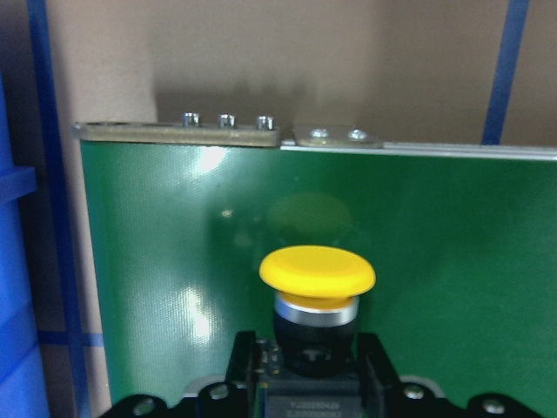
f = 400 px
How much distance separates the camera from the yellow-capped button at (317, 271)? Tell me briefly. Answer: The camera is 137mm from the yellow-capped button at (317, 271).
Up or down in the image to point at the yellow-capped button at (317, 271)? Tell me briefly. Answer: Up.
